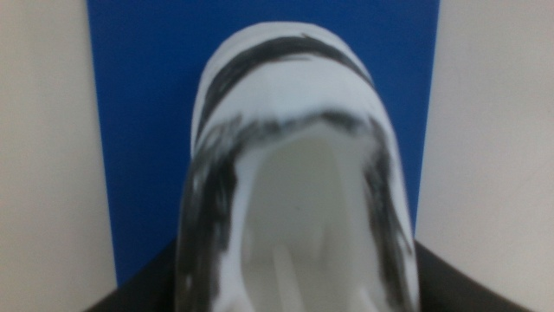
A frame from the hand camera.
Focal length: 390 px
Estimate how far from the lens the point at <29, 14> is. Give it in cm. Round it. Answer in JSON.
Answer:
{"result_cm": 12}
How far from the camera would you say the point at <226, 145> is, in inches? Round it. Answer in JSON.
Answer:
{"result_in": 3}
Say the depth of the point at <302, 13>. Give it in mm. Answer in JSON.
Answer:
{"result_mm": 129}
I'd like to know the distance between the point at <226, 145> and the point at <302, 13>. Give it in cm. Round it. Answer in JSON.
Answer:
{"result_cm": 7}
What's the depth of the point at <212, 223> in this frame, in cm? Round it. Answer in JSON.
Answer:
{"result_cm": 8}
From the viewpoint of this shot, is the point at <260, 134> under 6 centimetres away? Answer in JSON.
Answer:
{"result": false}
